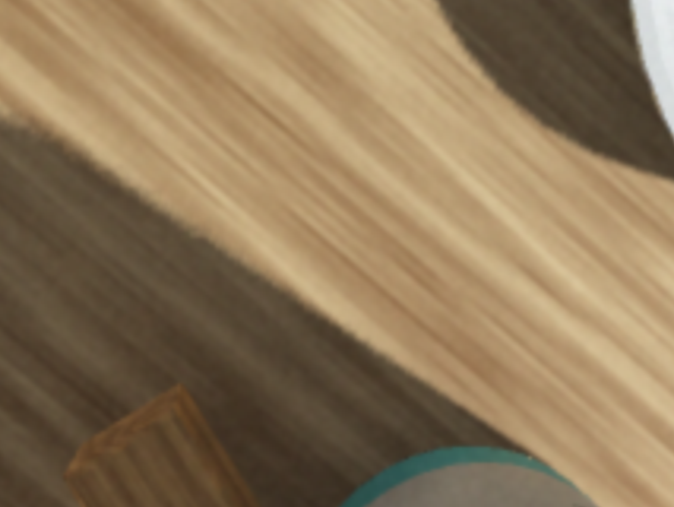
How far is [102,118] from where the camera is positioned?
237mm

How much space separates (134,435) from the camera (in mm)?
214

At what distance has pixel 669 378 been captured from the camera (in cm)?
24.9

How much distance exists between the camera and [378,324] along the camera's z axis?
244mm
